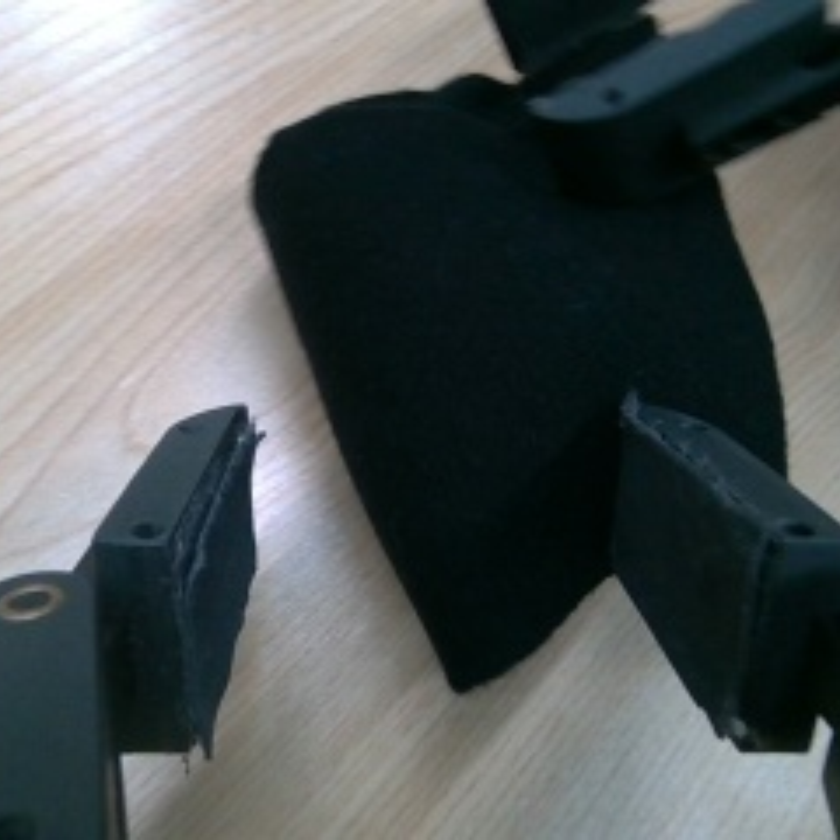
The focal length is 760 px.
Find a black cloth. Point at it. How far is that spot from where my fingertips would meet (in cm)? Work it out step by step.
Where the fingertips would meet: pixel (418, 471), depth: about 11.4 cm
Black cloth: pixel (498, 302), depth: about 11.4 cm
Forward = object depth - fingertip depth = 11.4 - 11.4 = 0.0 cm
Right of the fingertips: about 1.2 cm
Down from the fingertips: about -2.5 cm
Distance = sqrt(forward^2 + right^2 + down^2) = sqrt(0.0^2 + 1.2^2 + (-2.5)^2) = 2.8 cm
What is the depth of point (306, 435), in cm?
13.5
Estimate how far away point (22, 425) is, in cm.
12.9
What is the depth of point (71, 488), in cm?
12.5
